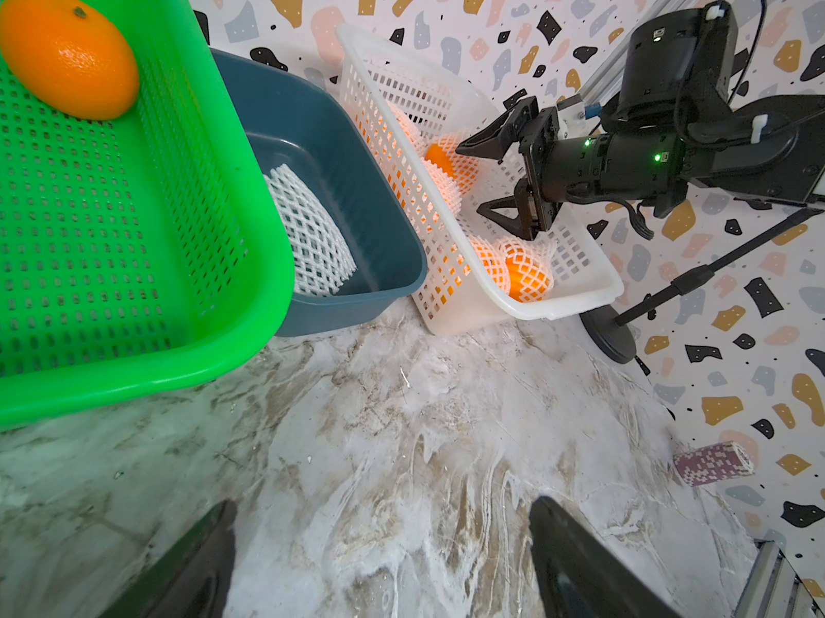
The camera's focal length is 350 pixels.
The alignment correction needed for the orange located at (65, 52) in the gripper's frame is 8.0in left and 5.2in up.
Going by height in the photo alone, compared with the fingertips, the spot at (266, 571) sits lower.
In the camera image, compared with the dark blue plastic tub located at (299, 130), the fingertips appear lower.
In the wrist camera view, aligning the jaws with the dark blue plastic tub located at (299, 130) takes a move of 3.3in left and 3.6in up.
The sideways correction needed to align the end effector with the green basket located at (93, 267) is 7.0in left.
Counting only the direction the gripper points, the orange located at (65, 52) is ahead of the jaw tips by 8.3in.
